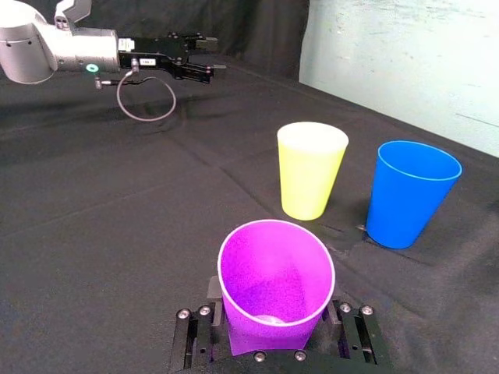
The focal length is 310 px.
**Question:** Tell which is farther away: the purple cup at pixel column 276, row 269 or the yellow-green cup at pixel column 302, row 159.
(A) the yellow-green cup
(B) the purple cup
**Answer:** A

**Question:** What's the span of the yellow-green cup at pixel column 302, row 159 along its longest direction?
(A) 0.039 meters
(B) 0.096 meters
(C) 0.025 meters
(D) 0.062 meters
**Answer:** B

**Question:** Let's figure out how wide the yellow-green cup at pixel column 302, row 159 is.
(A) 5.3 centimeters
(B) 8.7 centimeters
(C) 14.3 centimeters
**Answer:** A

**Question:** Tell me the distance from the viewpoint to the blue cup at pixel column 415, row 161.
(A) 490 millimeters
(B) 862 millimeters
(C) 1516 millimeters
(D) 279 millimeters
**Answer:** D

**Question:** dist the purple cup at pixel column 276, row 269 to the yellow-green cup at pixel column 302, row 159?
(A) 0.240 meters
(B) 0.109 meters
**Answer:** B

